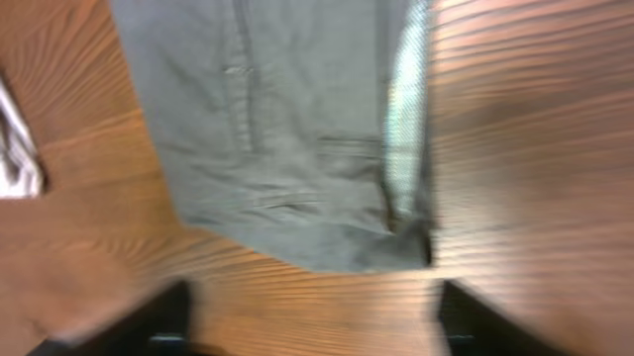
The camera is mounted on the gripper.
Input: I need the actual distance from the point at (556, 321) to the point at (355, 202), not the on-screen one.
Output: 18cm.
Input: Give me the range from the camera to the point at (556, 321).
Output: 25cm.
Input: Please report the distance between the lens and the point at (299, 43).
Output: 25cm.
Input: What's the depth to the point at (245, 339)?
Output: 43cm.
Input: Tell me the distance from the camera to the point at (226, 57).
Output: 28cm.
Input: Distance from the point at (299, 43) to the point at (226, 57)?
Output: 7cm.
